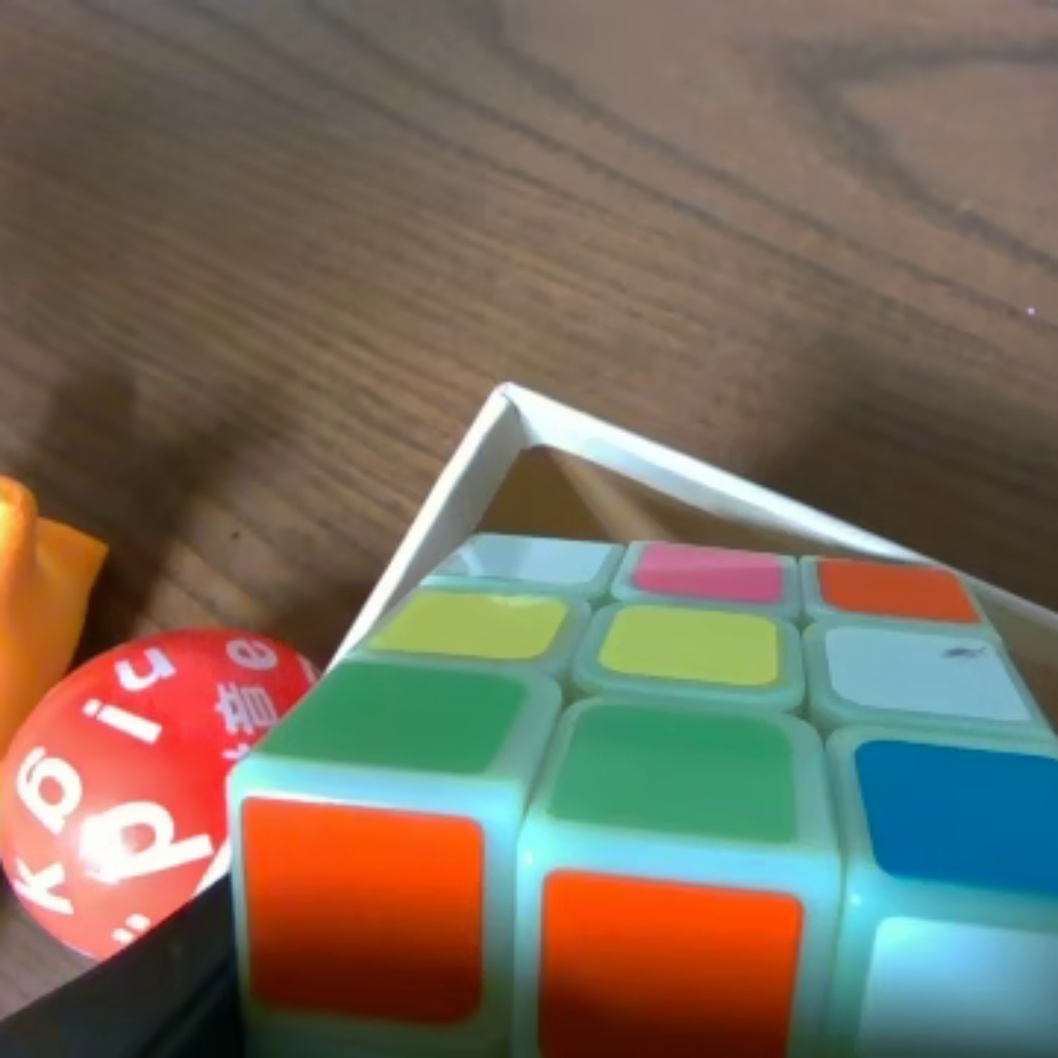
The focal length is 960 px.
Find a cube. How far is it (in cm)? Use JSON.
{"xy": [677, 847], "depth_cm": 5.8}
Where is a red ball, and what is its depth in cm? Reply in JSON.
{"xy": [133, 736], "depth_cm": 16.1}
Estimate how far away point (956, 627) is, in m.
0.091
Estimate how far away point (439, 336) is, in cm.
24.8
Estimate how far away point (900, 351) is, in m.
0.225
